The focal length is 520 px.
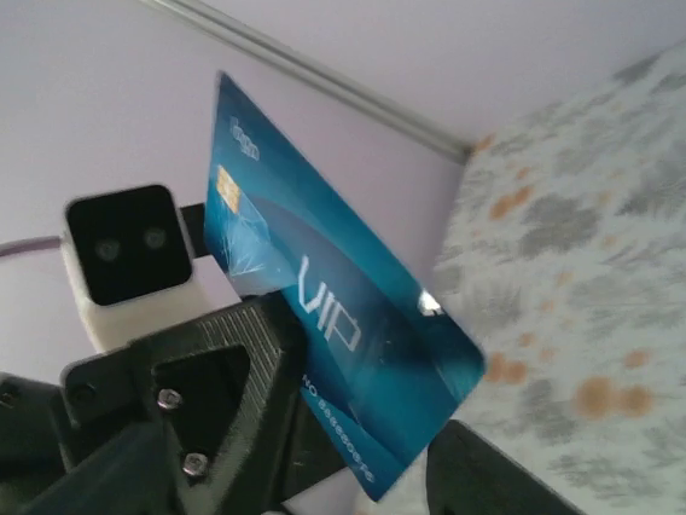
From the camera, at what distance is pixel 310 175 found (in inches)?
3.85

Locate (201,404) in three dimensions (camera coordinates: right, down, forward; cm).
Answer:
(-4.4, 4.5, 15.6)

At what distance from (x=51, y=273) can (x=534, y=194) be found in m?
0.655

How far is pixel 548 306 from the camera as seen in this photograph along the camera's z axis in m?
0.595

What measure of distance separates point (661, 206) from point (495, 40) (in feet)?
0.936

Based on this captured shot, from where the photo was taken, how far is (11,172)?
666mm

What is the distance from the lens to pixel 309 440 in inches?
5.69

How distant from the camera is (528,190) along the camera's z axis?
2.335 feet

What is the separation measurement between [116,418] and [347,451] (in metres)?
0.091

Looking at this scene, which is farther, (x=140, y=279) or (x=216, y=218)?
(x=140, y=279)

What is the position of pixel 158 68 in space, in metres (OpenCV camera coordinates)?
(-0.274, -0.281, 0.749)

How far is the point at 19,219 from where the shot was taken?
66.5cm

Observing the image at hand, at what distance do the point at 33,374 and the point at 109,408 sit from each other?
60.9 centimetres

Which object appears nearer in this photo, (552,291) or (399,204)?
(552,291)

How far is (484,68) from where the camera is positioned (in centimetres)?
71.8

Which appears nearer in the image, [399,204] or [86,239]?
[86,239]

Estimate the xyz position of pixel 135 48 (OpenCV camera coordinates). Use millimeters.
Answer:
(-306, -308, 739)

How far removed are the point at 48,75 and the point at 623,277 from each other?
0.755 m

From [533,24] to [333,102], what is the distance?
32.9cm

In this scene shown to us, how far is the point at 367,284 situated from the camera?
0.092 meters

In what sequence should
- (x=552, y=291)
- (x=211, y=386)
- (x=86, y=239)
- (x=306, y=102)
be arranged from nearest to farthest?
1. (x=211, y=386)
2. (x=86, y=239)
3. (x=552, y=291)
4. (x=306, y=102)

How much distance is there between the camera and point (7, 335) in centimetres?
64.5

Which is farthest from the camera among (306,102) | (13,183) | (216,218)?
(306,102)
